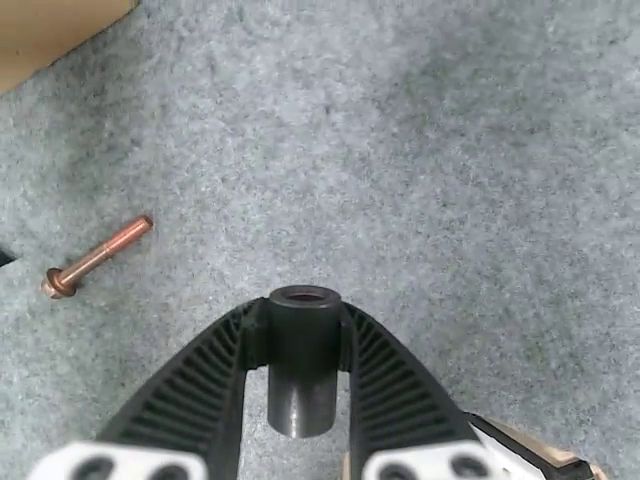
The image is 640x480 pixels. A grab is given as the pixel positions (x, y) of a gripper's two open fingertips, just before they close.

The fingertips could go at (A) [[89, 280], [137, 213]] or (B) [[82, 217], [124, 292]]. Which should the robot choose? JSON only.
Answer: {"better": "B", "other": "too_narrow"}

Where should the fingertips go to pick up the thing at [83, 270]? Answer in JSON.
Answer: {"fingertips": [[90, 231], [117, 278]]}

